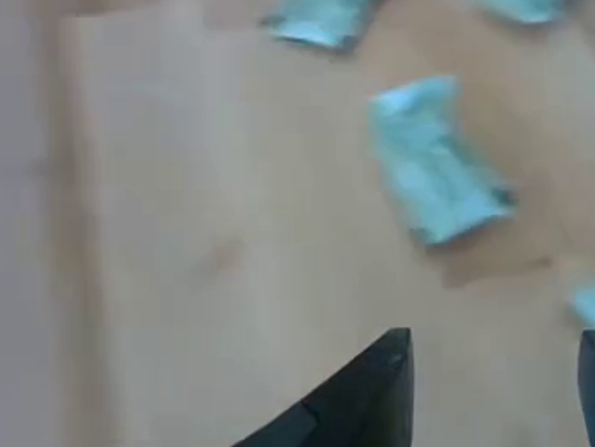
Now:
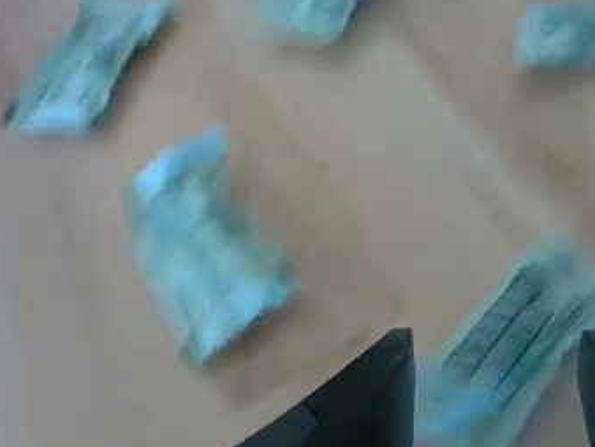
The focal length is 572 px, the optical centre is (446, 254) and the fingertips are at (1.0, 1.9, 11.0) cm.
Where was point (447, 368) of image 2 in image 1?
out of view
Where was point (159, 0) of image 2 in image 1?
out of view
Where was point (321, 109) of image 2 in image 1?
[520, 79]
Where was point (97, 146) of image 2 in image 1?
[341, 64]
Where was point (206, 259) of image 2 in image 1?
[438, 172]
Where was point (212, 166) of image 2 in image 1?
[444, 107]
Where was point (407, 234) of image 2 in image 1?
[586, 192]
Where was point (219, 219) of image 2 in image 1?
[451, 147]
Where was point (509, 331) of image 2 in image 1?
out of view
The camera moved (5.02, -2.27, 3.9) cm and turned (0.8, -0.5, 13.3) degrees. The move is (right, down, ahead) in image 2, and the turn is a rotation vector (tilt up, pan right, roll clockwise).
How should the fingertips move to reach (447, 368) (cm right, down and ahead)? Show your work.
Match in image 1: out of view, so can't triangulate
Depth: about 11.4 cm
Right of the camera = (x - centre x) * depth / focal length = (447 - 446) * 11.4 / 572 = 0.0 cm
Down from the camera = (y - centre y) * depth / focal length = (368 - 254) * 11.4 / 572 = 2.3 cm
From the fingertips = (right, down, depth) - fingertips = (0.0, 2.3, 11.4) - (1.0, 1.9, 11.0) = (-1.0, 0.4, 0.4) cm
Would the fingertips close on that exact spot? yes
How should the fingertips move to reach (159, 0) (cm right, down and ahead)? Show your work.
Match in image 1: out of view, so can't triangulate
Depth: about 19.0 cm
Right of the camera: about -9.7 cm
Down from the camera: about -8.5 cm
From the fingertips = (right, down, depth) - fingertips = (-9.7, -8.5, 19.0) - (1.0, 1.9, 11.0) = (-10.7, -10.4, 8.0) cm
Would the fingertips close on that exact spot? no
